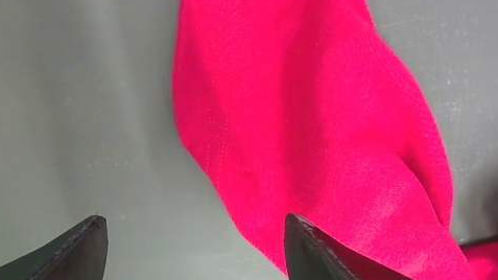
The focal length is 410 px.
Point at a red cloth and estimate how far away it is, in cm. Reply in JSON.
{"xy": [305, 120], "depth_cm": 16.2}
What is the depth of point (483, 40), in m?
0.156
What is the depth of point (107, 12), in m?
0.161
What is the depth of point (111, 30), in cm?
16.4
